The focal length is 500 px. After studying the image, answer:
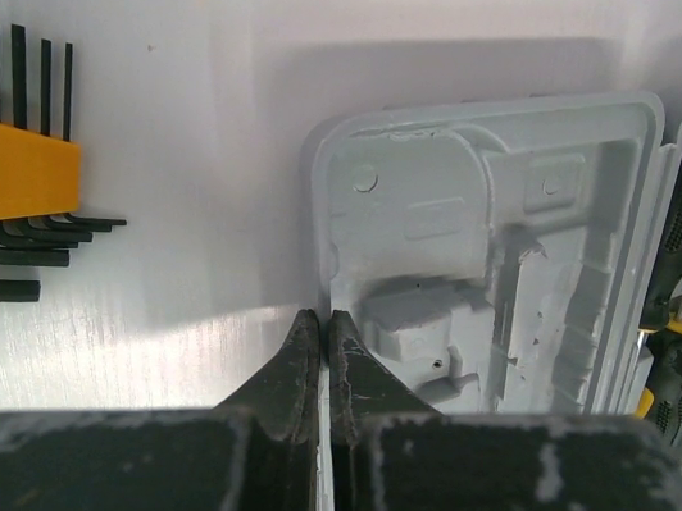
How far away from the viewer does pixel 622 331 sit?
19.8cm

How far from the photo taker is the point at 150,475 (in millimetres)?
31

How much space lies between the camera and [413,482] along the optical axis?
0.03 metres

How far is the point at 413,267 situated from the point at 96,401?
107 millimetres

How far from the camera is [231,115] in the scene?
131mm

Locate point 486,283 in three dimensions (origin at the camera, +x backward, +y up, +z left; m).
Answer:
(-0.181, -0.010, -0.053)

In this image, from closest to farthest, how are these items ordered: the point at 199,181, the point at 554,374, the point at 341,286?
the point at 199,181, the point at 341,286, the point at 554,374

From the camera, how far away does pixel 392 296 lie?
0.17 meters

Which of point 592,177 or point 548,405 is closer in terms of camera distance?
point 592,177

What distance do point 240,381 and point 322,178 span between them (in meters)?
0.07

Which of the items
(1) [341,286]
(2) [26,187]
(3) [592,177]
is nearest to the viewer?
(2) [26,187]

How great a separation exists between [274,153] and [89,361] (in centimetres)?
8.0

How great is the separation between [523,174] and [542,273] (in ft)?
0.12

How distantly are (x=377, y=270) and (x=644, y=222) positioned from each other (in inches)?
3.92

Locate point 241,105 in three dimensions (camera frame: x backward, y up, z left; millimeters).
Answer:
(-132, 40, 26)

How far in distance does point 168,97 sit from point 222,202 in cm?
3.1

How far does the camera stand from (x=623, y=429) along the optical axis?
3.4 centimetres

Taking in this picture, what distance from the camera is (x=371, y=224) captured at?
0.504 ft

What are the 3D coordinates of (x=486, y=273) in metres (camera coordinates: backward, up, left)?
(-0.180, -0.006, -0.052)

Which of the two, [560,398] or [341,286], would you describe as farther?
[560,398]

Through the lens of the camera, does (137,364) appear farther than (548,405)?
No

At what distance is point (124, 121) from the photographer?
0.12 meters

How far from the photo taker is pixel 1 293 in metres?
0.12
